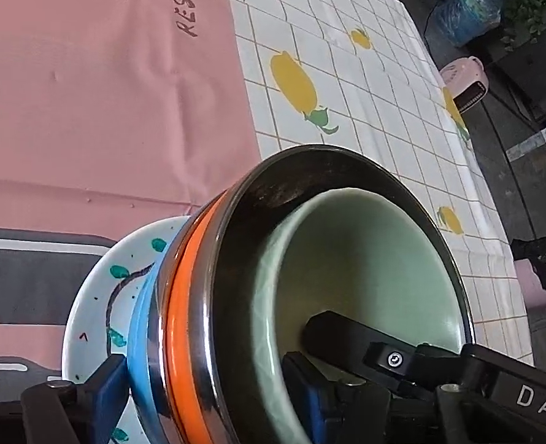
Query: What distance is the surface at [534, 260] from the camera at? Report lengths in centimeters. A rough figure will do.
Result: 131
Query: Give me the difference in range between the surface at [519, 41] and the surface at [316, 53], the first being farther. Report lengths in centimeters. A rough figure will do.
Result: 197
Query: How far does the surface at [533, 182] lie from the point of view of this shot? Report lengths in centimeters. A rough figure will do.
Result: 240
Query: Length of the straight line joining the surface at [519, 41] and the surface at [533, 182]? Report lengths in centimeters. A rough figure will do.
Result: 87
